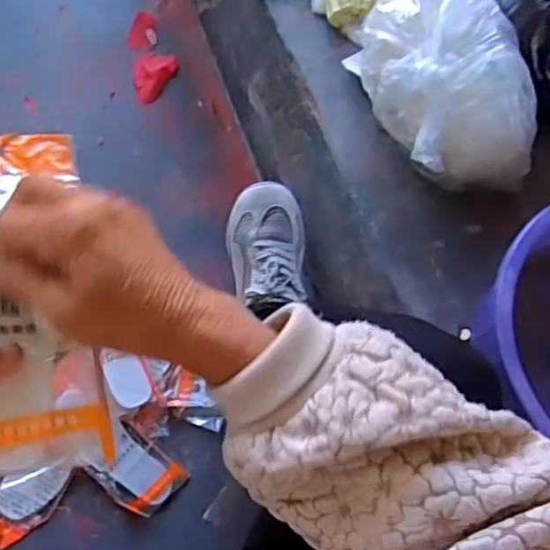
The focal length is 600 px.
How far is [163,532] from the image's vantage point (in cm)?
68.9

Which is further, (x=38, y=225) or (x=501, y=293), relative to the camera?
(x=501, y=293)

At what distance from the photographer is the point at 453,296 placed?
0.710 m

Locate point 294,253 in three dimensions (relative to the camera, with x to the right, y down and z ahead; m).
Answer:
(0.016, -0.021, 0.749)

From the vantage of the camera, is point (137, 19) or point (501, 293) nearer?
point (501, 293)

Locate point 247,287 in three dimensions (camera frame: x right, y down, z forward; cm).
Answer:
(-3.7, 1.9, 72.5)

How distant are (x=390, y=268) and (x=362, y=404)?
16.94 inches

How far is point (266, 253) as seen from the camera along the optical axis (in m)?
0.725

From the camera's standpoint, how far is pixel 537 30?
742 mm

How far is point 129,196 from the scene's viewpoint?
842mm

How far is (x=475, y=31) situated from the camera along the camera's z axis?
0.679 metres

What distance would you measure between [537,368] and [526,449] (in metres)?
0.380

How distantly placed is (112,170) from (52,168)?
1.553ft

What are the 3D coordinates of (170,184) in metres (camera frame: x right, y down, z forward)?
(-0.148, -0.121, 0.841)

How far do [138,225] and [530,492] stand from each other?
211mm

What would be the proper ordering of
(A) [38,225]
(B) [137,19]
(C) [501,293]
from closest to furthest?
(A) [38,225] → (C) [501,293] → (B) [137,19]

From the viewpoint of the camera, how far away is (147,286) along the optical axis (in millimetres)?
272

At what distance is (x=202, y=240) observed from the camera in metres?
0.845

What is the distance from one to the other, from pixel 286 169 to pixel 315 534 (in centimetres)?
58.2

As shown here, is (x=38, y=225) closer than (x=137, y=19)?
Yes

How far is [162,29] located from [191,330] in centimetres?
75.9

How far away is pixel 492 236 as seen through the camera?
744mm

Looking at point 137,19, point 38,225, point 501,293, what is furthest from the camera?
point 137,19
